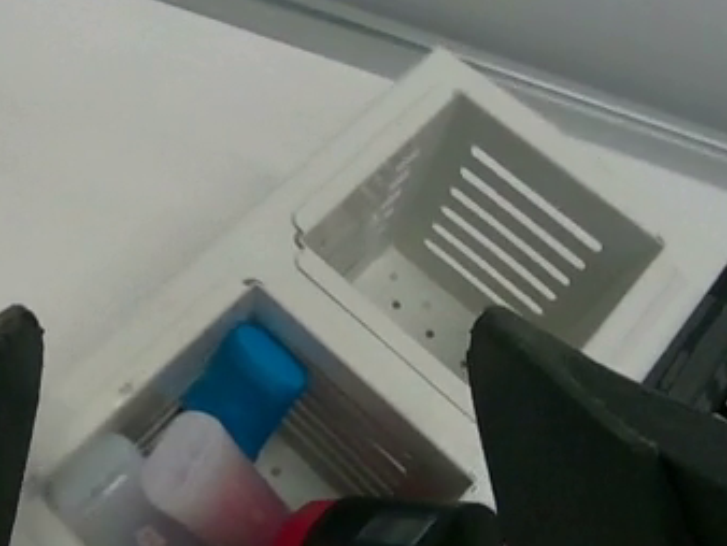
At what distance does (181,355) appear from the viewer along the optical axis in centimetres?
21.3

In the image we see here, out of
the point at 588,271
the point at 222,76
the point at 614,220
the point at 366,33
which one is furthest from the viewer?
the point at 366,33

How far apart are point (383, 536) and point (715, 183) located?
1.072 ft

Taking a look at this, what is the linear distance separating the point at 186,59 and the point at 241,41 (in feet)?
0.100

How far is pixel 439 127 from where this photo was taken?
0.269 metres

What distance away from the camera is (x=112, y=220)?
0.363 meters

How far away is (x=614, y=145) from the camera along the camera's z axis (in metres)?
0.447

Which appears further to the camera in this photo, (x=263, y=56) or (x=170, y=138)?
(x=263, y=56)

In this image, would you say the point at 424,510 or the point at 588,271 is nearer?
the point at 424,510

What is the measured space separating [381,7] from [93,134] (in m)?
0.189

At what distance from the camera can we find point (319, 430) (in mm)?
269

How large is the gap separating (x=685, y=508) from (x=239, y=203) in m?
0.313

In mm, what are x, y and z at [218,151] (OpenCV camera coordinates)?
(-68, -57, 388)

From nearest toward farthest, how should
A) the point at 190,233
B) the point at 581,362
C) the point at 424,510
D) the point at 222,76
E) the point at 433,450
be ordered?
1. the point at 581,362
2. the point at 424,510
3. the point at 433,450
4. the point at 190,233
5. the point at 222,76

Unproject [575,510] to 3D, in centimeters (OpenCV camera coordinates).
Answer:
(2.5, 2.8, 10.7)

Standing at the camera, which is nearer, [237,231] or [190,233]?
[237,231]

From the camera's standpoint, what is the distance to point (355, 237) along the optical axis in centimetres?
28.2

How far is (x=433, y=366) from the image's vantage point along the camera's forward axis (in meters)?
0.219

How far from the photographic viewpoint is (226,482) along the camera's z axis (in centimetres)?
20.4

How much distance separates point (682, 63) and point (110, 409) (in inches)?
14.55

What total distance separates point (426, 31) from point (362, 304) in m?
0.296

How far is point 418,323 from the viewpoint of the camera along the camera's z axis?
13.38 inches

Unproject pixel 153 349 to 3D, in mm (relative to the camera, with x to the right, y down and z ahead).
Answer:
(-52, 19, 208)
